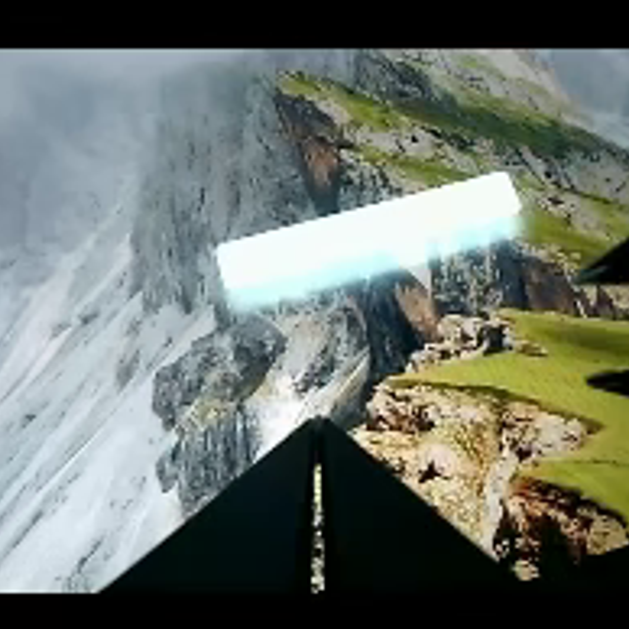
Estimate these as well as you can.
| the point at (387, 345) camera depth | 593 millimetres. |
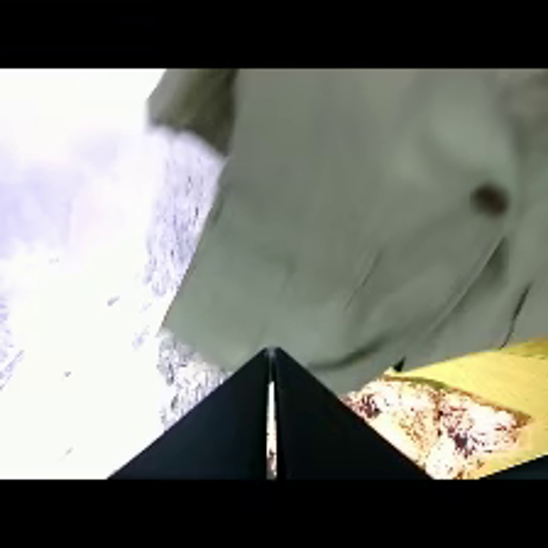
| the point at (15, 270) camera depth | 610 millimetres. |
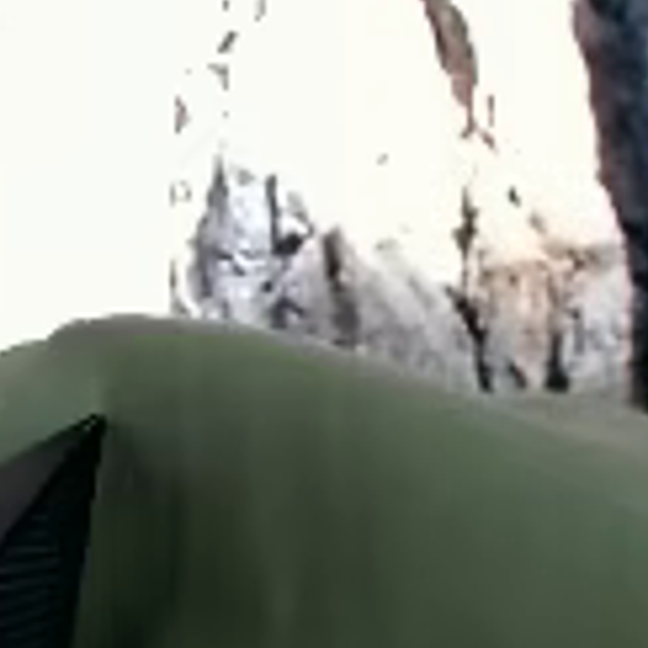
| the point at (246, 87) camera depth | 276 millimetres. |
